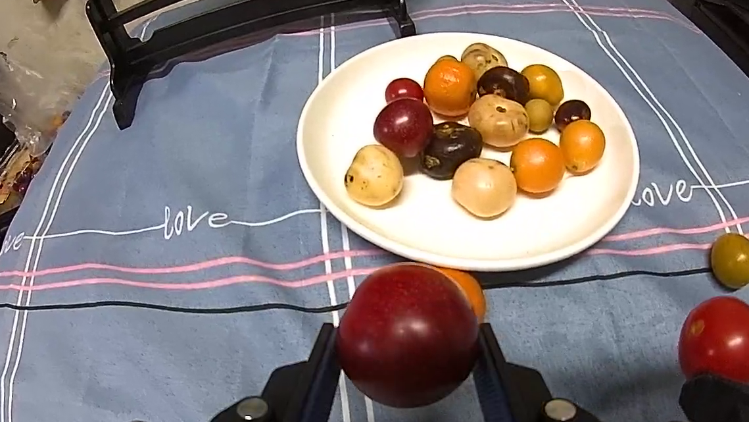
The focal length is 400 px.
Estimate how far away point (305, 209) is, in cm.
27.9
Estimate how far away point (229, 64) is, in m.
0.402
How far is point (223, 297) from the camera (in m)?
0.245
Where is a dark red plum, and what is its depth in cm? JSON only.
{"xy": [408, 336], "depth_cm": 9.7}
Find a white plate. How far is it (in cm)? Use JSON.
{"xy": [333, 201], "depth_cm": 24.8}
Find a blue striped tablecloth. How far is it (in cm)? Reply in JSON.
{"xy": [142, 339], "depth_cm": 22.6}
